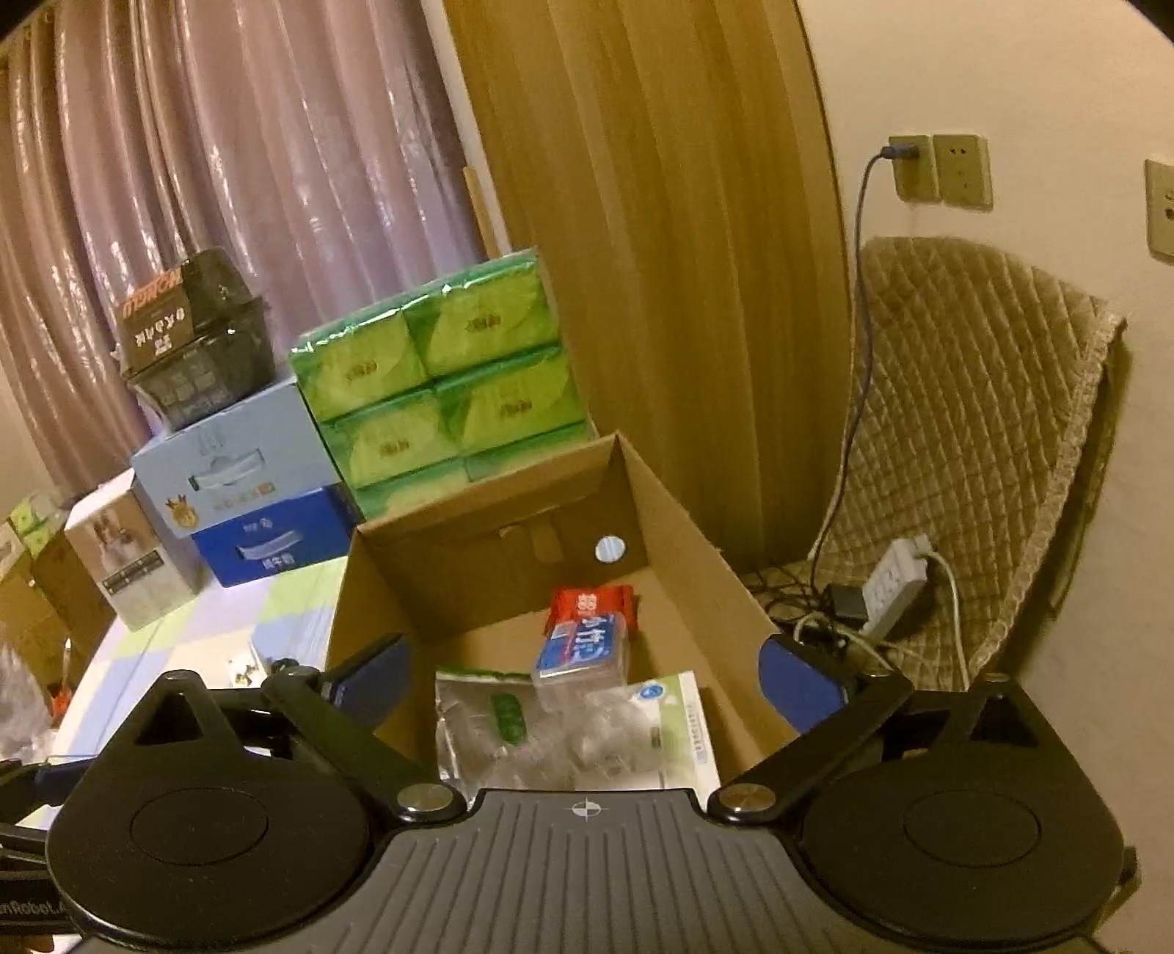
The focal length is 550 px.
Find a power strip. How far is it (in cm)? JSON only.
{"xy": [899, 577], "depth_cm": 61.9}
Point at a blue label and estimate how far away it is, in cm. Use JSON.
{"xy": [585, 643], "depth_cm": 34.8}
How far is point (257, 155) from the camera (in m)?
1.091
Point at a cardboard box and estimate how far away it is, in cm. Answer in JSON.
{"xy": [258, 452], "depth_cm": 52.8}
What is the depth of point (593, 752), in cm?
28.4
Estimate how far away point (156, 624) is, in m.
0.579
